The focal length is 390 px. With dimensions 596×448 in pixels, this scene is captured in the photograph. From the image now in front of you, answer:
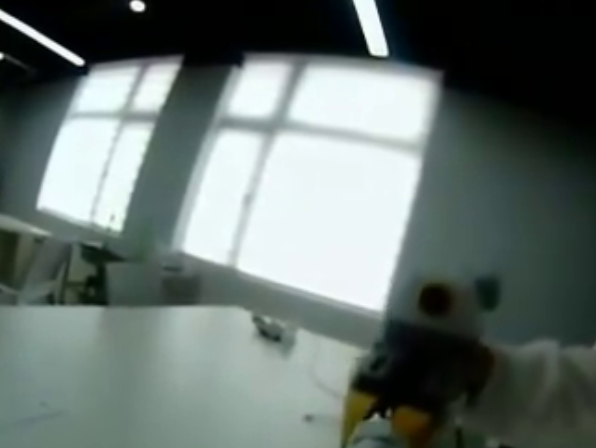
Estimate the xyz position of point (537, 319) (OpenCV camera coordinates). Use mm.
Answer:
(1432, 544, 1989)

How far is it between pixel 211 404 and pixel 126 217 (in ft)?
8.936

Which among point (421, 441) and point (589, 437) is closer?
point (421, 441)

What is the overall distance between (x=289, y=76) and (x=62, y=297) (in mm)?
2494

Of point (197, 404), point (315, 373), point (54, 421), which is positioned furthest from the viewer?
point (315, 373)

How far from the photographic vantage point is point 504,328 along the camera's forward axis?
6.751ft

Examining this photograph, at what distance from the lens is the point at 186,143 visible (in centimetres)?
306.5

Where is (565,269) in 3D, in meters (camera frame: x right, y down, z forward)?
(1.612, 0.230, 1.974)

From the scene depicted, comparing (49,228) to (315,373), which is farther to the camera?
(49,228)

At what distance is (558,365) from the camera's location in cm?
29.2

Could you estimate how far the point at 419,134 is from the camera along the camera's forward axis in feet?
8.190

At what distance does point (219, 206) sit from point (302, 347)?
5.076 ft

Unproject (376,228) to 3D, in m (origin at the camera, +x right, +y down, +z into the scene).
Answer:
(0.502, 0.026, 2.486)

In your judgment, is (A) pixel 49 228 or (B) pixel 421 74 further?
(A) pixel 49 228

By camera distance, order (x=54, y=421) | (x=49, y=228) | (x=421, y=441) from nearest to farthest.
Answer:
(x=421, y=441)
(x=54, y=421)
(x=49, y=228)

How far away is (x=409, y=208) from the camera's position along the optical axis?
7.967 ft

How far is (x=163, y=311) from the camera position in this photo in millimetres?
1597

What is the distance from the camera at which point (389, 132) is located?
256.9 centimetres

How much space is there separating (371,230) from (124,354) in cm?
184.5

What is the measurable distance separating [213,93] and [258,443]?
2904 mm

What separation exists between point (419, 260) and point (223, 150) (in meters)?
1.689

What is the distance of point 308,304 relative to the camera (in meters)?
2.538

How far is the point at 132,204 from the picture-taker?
10.331 ft
